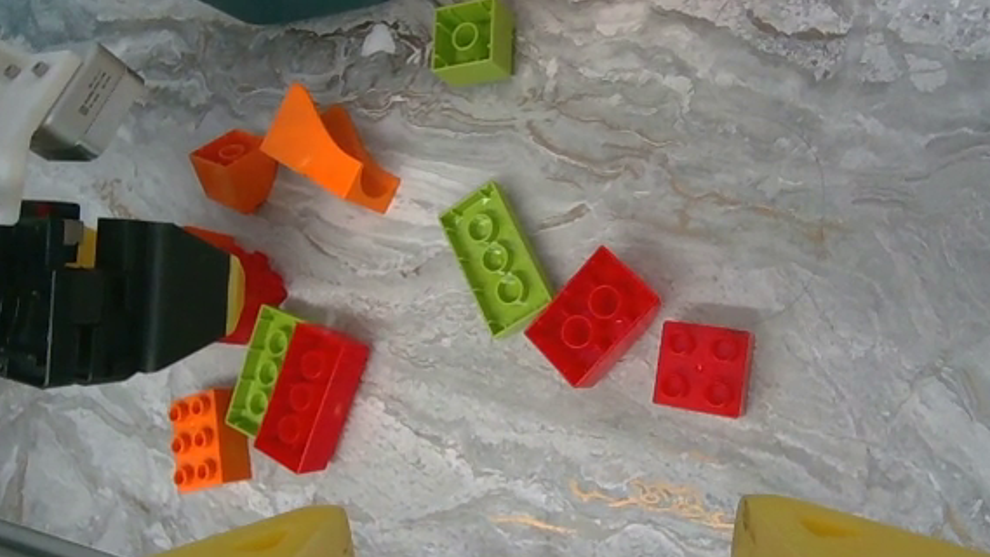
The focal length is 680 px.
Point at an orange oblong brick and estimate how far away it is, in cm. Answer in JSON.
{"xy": [314, 143], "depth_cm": 32.2}
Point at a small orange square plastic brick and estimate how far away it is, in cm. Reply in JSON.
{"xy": [237, 174], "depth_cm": 35.1}
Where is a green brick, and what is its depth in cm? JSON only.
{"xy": [484, 232], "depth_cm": 30.5}
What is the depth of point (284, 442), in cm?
32.0
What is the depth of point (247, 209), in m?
0.366
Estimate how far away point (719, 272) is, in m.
0.267
